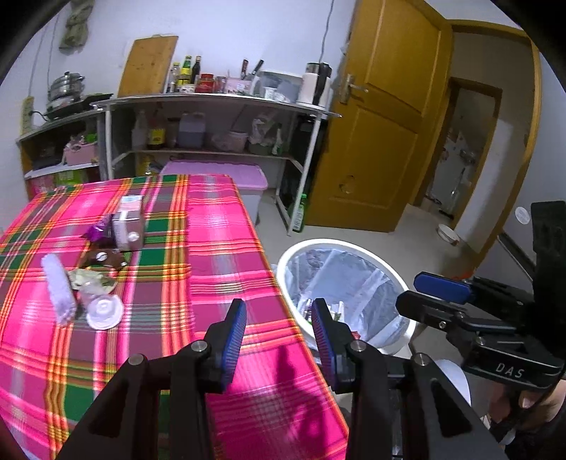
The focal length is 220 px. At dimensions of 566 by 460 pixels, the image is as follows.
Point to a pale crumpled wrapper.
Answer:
[58,290]

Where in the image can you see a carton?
(127,226)

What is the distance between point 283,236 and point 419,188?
2.200 meters

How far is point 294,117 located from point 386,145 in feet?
2.009

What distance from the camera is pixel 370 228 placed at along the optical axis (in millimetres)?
1536

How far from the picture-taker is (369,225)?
152.1 cm

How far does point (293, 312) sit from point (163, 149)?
122.2cm

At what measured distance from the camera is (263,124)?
1034 millimetres

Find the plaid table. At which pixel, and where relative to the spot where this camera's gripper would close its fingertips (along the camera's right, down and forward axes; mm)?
[219, 226], offset (-95, -67, 200)

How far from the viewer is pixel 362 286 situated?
41.8 cm

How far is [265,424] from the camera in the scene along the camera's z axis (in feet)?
0.425

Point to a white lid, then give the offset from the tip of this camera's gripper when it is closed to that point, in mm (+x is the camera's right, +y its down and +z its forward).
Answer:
[103,308], offset (-190, 31, 38)

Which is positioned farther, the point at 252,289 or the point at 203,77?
the point at 203,77

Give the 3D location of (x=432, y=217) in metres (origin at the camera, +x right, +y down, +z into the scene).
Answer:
(2.069, -0.412, 2.417)

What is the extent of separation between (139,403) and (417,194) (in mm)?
3080

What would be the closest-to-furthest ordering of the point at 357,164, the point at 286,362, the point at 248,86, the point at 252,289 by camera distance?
the point at 286,362 < the point at 252,289 < the point at 248,86 < the point at 357,164

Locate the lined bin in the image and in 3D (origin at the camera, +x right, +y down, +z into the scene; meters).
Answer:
(396,279), at (0.217, 0.061, 0.365)

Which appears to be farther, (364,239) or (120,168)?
(364,239)

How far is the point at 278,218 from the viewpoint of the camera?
4.673 feet

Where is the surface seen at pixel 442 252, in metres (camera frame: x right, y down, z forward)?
(1.501, 0.047, 1.621)

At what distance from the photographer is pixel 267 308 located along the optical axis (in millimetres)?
228

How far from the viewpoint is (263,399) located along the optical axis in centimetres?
14.8
